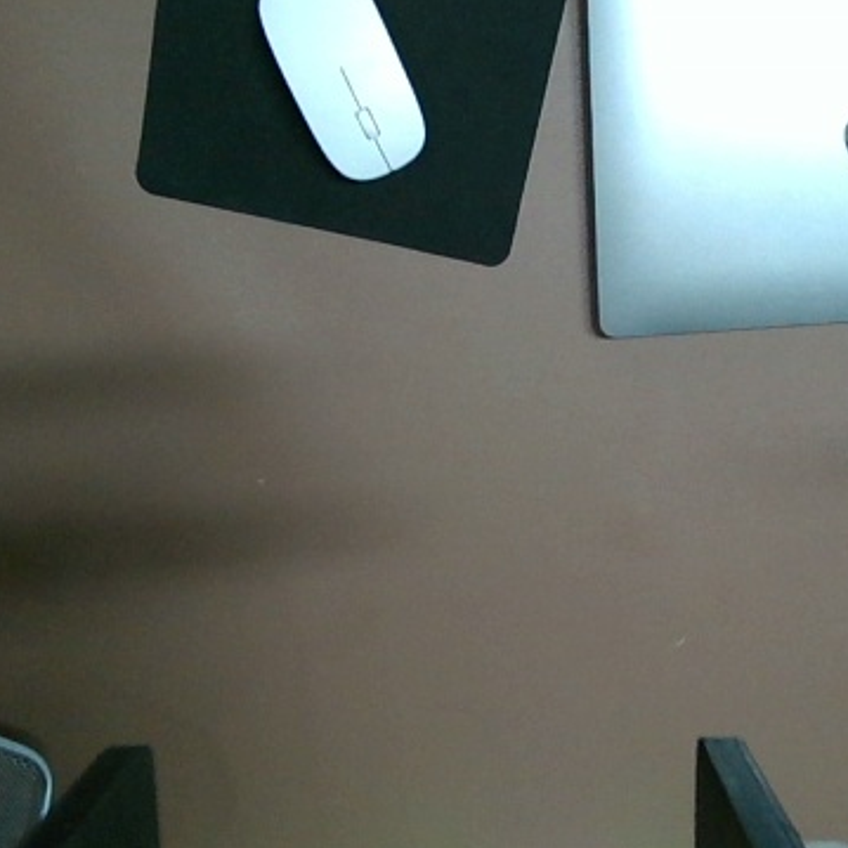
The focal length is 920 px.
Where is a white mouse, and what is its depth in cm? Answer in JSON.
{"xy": [322, 22], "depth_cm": 45.4}
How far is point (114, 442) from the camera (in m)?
0.53
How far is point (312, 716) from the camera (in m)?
0.58
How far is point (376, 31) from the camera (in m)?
0.46
